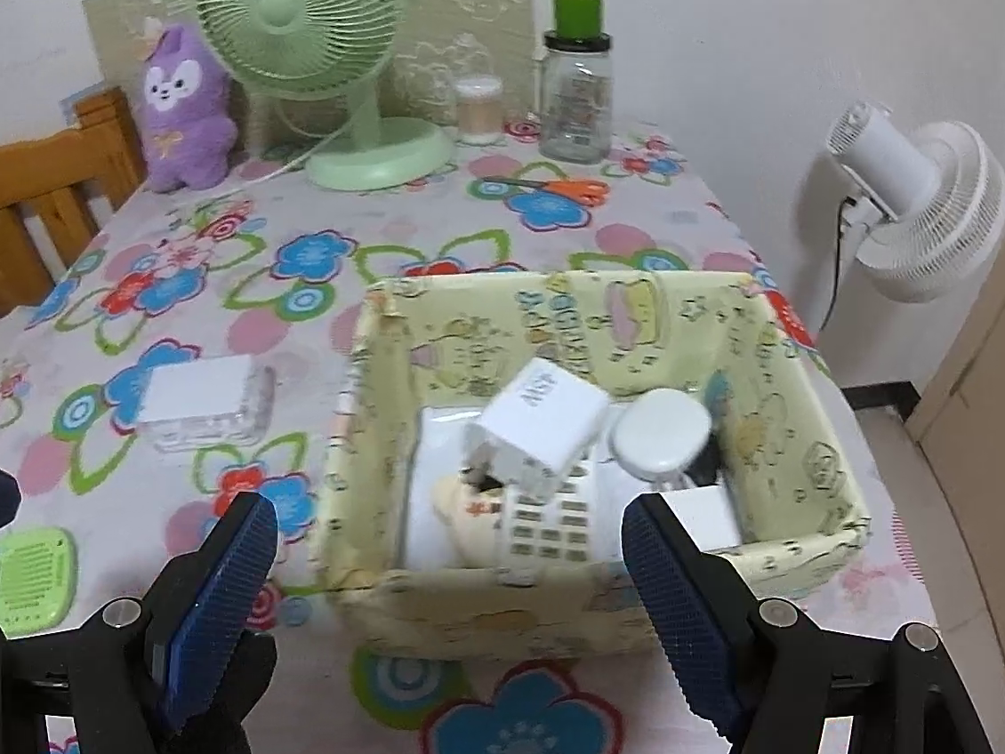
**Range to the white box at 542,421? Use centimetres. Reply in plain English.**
The camera sees the white box at 542,421 at a depth of 23.7 centimetres.

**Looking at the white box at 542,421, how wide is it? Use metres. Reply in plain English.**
The white box at 542,421 has a width of 0.046 metres.

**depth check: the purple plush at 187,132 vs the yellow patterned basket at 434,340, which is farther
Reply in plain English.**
Out of the purple plush at 187,132 and the yellow patterned basket at 434,340, the one further from the camera is the purple plush.

